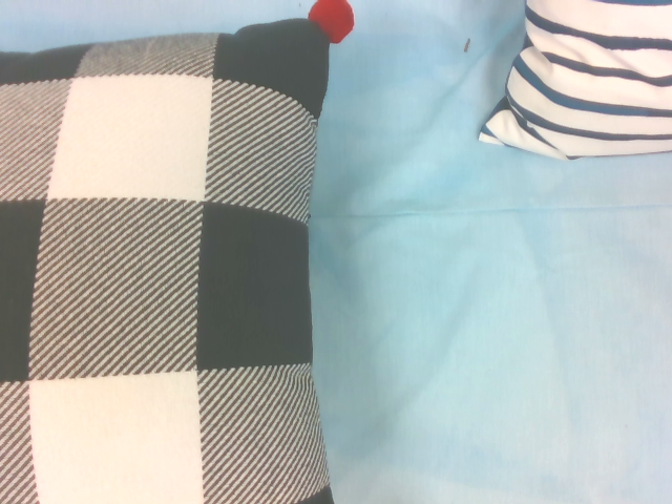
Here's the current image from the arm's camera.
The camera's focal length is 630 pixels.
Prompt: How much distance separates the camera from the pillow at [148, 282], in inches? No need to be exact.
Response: About 8 in.

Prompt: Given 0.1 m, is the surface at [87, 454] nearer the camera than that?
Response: No.

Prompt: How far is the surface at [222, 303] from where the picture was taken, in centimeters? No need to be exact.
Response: About 22 cm.

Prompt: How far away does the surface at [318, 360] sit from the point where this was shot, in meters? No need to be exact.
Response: About 0.37 m.

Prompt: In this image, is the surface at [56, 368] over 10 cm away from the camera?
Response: Yes.

